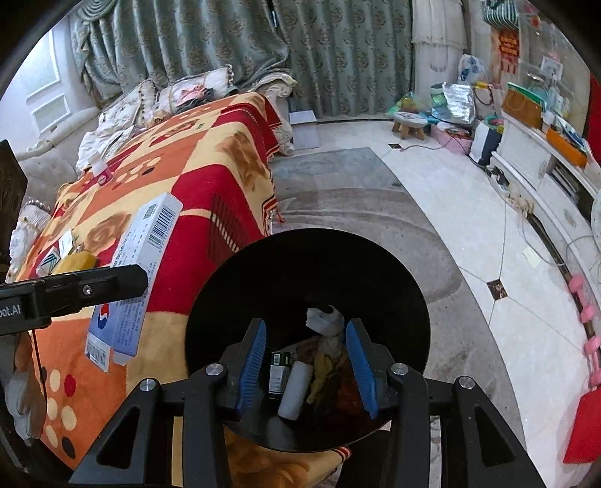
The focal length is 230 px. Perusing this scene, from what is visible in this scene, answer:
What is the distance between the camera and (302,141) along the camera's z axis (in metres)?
1.323

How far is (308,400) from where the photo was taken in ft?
0.965

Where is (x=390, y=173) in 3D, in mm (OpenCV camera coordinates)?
(470, -498, 1098)

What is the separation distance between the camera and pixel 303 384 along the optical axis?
1.007ft

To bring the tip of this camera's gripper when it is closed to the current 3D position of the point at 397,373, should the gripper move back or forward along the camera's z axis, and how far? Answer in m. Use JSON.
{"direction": "back", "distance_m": 0.057}

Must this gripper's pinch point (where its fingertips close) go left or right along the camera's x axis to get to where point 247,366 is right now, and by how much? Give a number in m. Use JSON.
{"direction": "left", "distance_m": 0.022}

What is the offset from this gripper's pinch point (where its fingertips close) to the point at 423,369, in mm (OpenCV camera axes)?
(82, 35, 4)

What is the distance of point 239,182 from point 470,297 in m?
0.778

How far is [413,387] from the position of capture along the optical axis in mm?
64

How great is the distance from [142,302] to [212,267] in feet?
0.394

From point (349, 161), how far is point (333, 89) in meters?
1.004

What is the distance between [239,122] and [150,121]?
1217 millimetres

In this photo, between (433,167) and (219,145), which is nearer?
(219,145)

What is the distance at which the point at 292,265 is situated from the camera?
10.33 inches

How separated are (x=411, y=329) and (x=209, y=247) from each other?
0.219m

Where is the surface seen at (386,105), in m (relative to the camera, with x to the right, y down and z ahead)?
(0.800, -1.531, 1.704)

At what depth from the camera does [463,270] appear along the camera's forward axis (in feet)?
2.316

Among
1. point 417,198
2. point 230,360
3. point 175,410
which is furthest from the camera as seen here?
point 417,198

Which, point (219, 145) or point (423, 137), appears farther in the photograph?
point (423, 137)

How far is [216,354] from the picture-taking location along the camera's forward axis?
0.659 feet

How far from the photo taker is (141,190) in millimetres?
339

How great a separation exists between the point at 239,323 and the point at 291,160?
1241 mm

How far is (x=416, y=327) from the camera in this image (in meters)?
0.165

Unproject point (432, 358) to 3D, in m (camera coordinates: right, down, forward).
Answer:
(0.375, 0.264, 0.552)

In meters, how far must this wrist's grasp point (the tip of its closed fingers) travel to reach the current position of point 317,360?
0.222

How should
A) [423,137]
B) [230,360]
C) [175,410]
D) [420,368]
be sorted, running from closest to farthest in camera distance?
[175,410] < [230,360] < [420,368] < [423,137]
